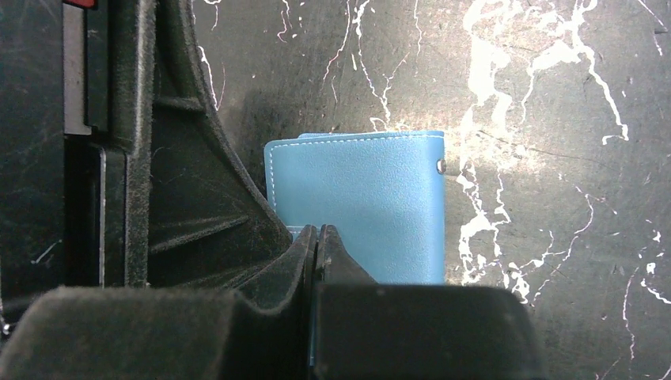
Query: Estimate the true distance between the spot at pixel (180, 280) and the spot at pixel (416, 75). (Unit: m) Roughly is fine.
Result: 0.13m.
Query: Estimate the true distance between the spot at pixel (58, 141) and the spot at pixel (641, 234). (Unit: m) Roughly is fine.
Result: 0.20m.
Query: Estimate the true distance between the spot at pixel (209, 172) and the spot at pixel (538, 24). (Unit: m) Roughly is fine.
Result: 0.16m.
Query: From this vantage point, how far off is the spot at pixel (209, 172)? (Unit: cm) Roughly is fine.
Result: 11cm.
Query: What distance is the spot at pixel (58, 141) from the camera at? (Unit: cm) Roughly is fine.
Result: 7cm.
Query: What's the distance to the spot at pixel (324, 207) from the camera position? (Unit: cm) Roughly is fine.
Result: 16cm.
